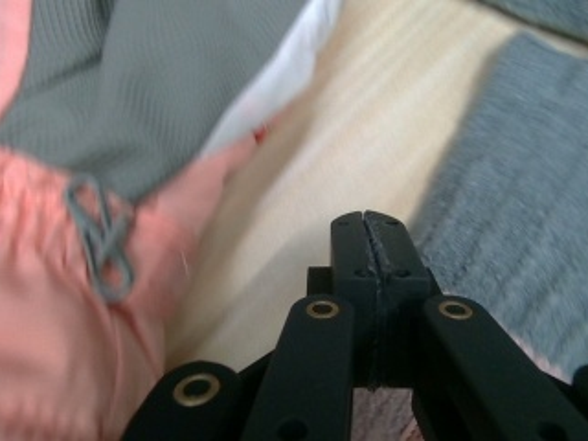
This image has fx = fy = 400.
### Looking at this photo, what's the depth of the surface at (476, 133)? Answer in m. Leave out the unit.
0.132

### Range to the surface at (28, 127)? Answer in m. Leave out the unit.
0.098

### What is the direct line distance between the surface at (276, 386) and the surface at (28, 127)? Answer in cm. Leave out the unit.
8.6

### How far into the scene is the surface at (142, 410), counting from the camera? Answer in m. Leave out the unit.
0.054

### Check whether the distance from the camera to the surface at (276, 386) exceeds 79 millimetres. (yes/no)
No

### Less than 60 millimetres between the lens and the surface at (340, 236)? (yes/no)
No

